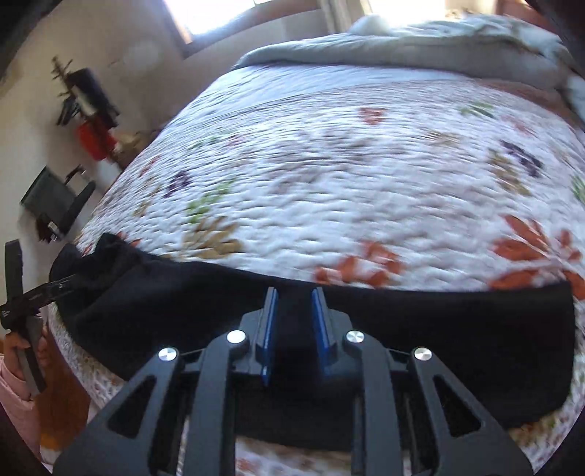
Of the point at (117, 189) and the point at (183, 257), which lies nearer to the camera? the point at (183, 257)
How much deeper does the point at (368, 71) sit in the image than the point at (161, 187)? In cm, please. approx. 16.0 centimeters
depth of the point at (453, 124) relative to the point at (259, 286), how much more
In cm, please. approx. 8.3 centimeters
the depth at the point at (287, 93)? In cm, please. approx. 59.1 centimeters
How long would a straight line from the point at (161, 187) to the point at (453, 124) be? In cm, please. approx. 56.3 centimeters
